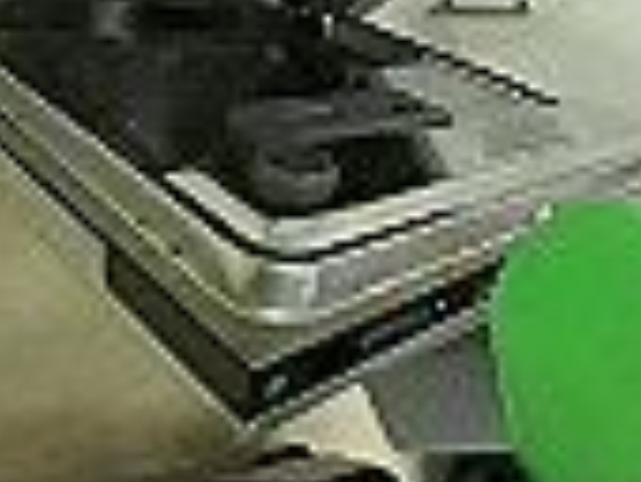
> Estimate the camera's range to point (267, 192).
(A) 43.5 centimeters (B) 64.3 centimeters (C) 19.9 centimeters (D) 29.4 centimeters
A
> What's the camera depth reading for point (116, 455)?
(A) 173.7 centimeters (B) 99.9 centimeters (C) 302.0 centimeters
B
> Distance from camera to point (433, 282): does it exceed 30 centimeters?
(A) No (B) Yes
B
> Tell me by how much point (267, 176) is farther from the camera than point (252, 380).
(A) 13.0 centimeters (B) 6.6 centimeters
B
